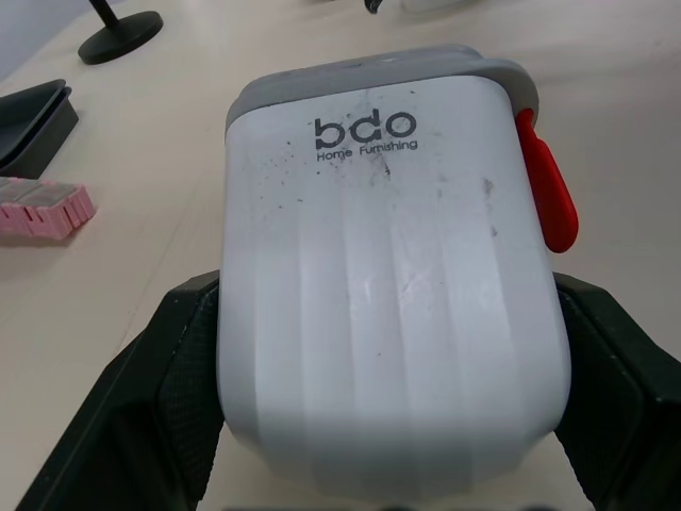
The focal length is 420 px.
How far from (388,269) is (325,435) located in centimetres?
2.7

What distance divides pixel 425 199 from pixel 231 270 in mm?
37

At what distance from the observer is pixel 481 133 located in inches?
3.07

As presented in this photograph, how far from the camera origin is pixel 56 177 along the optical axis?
303 mm

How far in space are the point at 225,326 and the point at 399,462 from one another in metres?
0.04

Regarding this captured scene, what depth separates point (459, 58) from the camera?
8.6 cm

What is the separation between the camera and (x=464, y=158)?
0.07 m

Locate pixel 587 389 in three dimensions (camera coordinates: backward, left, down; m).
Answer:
(-0.067, -0.040, 0.022)

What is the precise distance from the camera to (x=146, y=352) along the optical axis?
0.207 feet

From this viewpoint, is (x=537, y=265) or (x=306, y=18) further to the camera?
(x=306, y=18)

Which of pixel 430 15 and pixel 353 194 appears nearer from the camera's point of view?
pixel 353 194

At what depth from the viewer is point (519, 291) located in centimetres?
6.7

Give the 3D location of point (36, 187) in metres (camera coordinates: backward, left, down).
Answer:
(-0.242, 0.178, -0.039)

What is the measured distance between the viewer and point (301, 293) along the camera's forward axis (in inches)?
2.75

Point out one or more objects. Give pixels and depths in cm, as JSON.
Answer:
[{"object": "soap case", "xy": [388, 299], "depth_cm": 6.7}, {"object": "red latch", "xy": [545, 192], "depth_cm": 9.4}]

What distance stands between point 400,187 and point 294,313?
0.03 meters

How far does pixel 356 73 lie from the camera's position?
0.09 metres

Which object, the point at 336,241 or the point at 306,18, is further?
the point at 306,18
